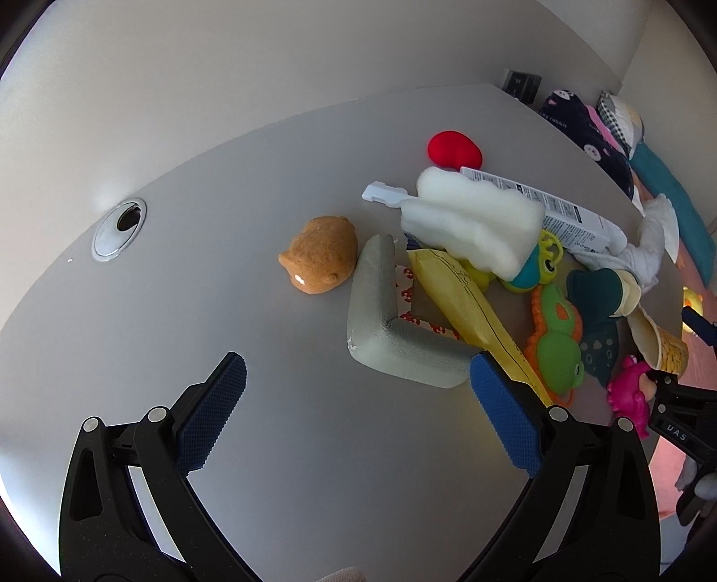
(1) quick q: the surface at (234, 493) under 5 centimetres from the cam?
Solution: No.
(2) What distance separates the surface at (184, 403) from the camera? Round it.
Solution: Looks like 7 centimetres.
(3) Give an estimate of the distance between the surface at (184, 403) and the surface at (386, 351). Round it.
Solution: About 8 centimetres, straight-line.
